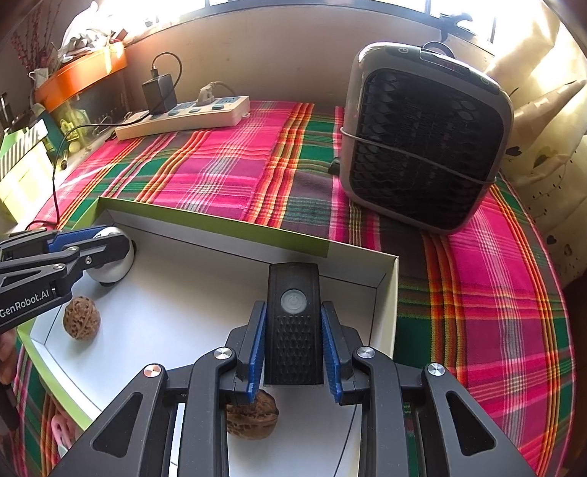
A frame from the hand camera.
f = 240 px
Question: The surface at (142, 211) from the black remote at pixel (293, 318), distance?
Answer: 13.4cm

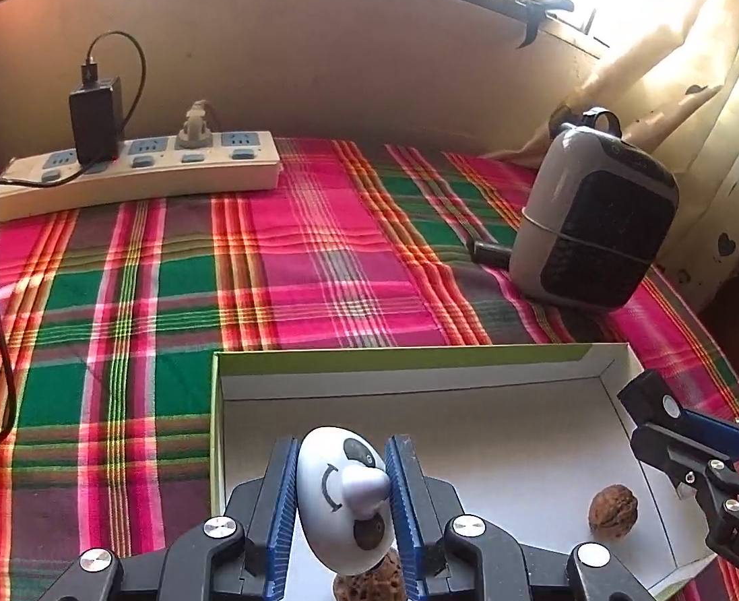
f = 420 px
Question: The surface at (81, 523) from the rough brown walnut at pixel (369, 599), distance?
Answer: 11.8cm

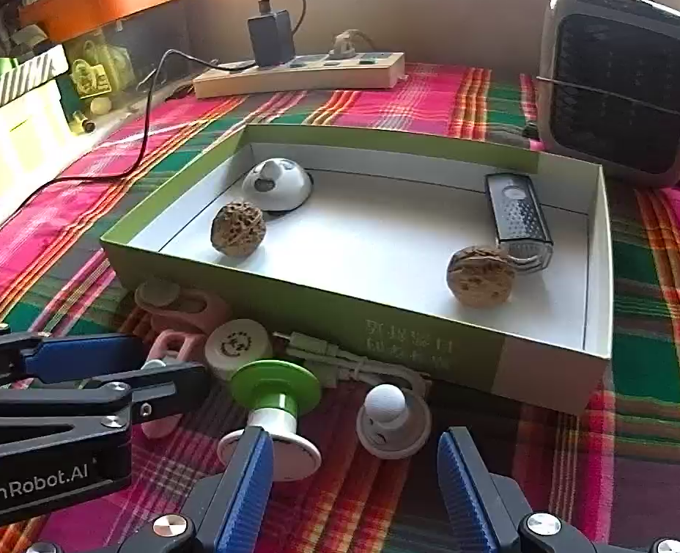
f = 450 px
Question: The surface at (671, 62) from the white knob at pixel (392, 416), distance?
Answer: 26.9cm

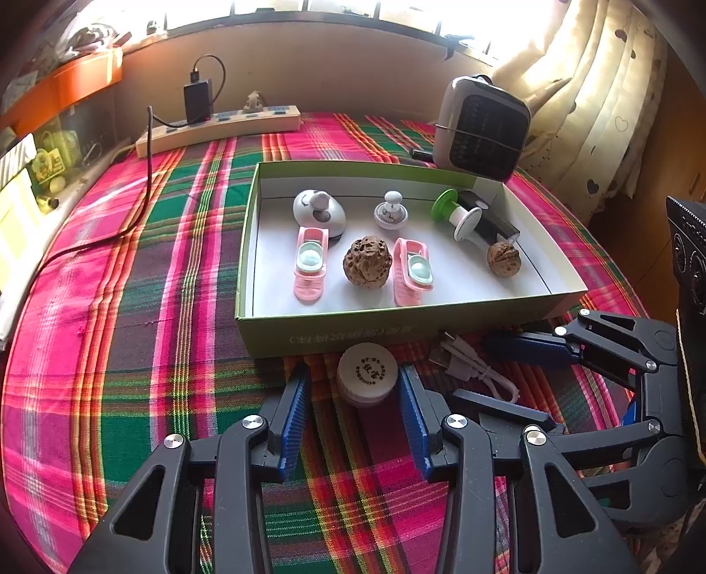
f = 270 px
Question: The surface at (160, 471) from the green box at pixel (282, 329), distance?
Answer: 7.3cm

